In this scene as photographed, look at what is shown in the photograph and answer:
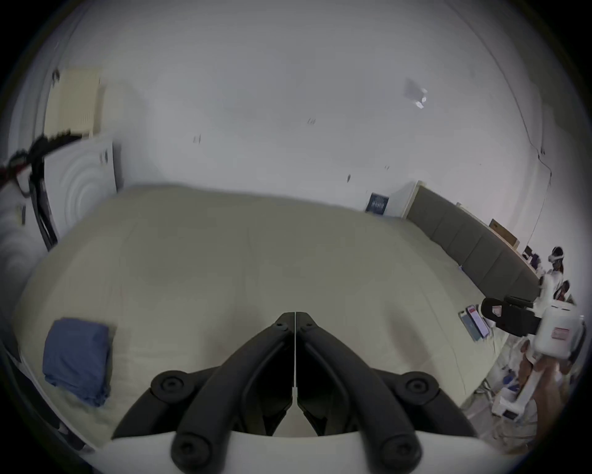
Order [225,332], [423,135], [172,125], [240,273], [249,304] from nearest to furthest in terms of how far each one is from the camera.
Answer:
[225,332], [249,304], [240,273], [172,125], [423,135]

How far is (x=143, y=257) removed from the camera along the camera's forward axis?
41.6cm

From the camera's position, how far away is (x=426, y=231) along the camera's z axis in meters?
1.00

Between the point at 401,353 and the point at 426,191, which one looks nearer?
the point at 401,353

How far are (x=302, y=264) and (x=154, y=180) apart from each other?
1113 mm

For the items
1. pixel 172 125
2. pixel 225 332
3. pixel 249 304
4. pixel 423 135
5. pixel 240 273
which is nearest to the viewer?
pixel 225 332

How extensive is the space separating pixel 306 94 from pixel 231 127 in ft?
1.54

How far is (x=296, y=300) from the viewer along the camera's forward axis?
1.452ft

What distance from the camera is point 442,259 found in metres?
0.83

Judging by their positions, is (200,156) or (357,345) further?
(200,156)

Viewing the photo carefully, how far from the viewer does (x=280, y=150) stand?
0.93 m

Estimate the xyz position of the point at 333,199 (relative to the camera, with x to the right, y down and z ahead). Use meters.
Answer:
(0.246, -0.254, 1.129)

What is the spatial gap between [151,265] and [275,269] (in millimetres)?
391

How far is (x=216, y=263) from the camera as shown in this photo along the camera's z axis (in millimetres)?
492

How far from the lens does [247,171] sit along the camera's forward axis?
96.7cm

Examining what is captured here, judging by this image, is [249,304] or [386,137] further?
[386,137]

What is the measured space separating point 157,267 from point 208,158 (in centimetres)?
74.4

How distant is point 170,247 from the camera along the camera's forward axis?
0.49m

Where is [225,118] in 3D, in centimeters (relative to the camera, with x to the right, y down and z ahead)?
(-39.8, -67.0, 79.2)

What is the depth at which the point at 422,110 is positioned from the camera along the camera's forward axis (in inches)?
32.87

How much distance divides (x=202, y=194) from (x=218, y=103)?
21.46 inches

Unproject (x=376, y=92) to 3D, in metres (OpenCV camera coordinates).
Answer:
(0.503, -0.916, 0.782)

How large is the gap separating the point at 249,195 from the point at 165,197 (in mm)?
508
